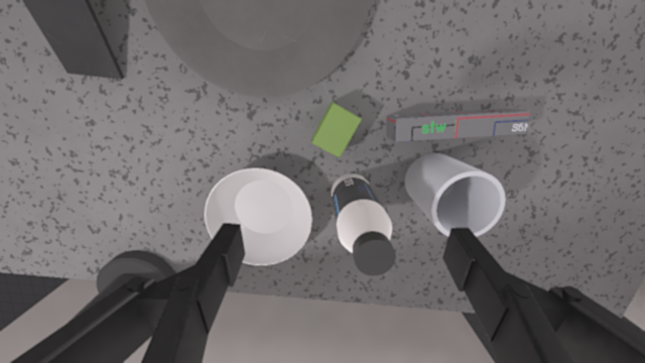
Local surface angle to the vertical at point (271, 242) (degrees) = 39 degrees
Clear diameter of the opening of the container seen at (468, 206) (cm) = 6 centimetres
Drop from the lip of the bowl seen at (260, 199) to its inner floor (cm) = 3 centimetres
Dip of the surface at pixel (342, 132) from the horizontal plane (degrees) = 0 degrees
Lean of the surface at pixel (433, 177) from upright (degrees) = 1 degree
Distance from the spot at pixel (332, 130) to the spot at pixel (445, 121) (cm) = 11 centimetres
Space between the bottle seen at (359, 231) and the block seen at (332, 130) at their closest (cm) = 3 centimetres
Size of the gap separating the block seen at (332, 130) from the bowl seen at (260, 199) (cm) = 4 centimetres
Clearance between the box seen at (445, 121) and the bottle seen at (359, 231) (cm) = 5 centimetres
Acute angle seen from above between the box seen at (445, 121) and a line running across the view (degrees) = 3 degrees
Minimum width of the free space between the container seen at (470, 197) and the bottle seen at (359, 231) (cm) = 4 centimetres
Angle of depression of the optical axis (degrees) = 72 degrees
